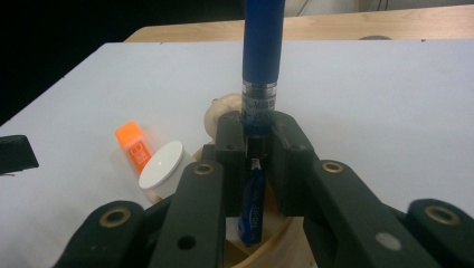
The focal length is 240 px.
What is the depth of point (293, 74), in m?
0.277
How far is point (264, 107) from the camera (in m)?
0.077
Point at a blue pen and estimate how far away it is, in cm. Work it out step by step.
Pixel: (261, 92)
Edges: (241, 121), (271, 123)
Apparent span = sqrt((271 - 241)**2 + (123 - 121)**2) = 30 px
True span ~ 1.0 cm
Depth = focal length * true span / apparent span = 240 * 1.0 / 30 = 8.0 cm
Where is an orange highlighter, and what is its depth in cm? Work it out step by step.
Pixel: (135, 146)
Edges: (126, 152), (146, 140)
Apparent span = sqrt((146 - 126)**2 + (152 - 140)**2) = 23 px
True span ~ 2.4 cm
Depth = focal length * true span / apparent span = 240 * 2.4 / 23 = 25.0 cm
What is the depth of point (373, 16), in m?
0.335
